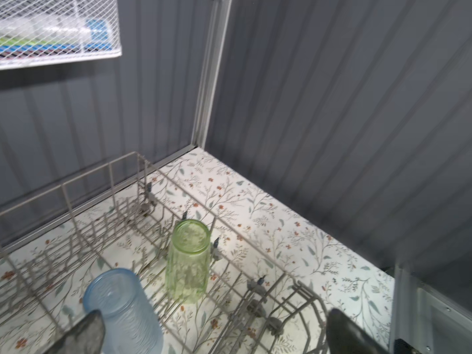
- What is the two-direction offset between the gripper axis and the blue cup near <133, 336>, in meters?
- 0.101 meters to the left and 0.187 meters down
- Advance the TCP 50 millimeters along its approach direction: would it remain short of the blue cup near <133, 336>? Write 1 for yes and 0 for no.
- 1
